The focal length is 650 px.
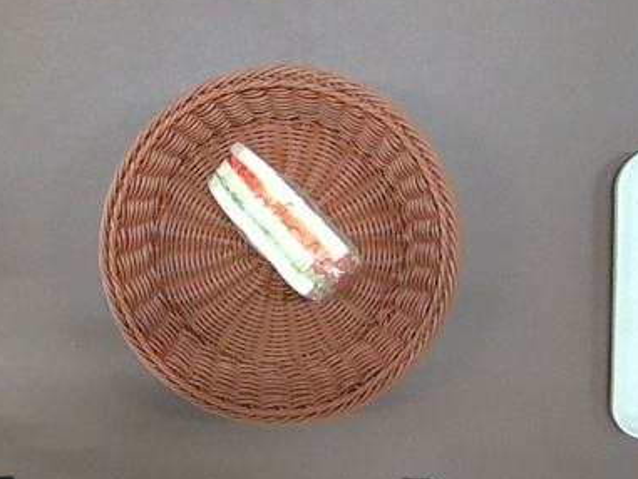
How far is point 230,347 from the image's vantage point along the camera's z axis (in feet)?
1.88

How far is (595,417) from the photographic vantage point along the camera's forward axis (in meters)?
0.62

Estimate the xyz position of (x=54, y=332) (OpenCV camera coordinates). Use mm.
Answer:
(-243, 85, 573)

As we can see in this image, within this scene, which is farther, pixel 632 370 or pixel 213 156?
pixel 632 370

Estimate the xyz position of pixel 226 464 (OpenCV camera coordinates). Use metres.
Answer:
(-0.087, 0.213, 0.596)

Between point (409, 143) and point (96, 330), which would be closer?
point (409, 143)

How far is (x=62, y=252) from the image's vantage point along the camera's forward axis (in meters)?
0.57

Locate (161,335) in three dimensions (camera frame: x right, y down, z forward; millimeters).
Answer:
(-136, 83, 547)

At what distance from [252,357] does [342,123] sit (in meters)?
0.22

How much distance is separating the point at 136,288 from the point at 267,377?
0.454 feet

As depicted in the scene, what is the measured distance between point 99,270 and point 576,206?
1.404ft

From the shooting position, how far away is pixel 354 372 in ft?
1.83

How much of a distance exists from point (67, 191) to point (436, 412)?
39.1 cm

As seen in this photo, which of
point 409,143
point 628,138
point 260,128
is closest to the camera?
point 409,143

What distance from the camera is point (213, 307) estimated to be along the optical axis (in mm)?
568

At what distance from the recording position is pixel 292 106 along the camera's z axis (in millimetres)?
539

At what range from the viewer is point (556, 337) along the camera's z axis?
60.6cm

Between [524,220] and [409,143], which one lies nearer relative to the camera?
[409,143]

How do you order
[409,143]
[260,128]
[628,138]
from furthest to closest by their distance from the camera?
[628,138] → [260,128] → [409,143]

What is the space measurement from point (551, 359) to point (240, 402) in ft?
0.94

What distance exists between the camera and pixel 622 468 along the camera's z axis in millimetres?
623

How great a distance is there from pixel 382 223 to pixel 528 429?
241 millimetres

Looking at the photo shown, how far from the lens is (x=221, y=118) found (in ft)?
1.76
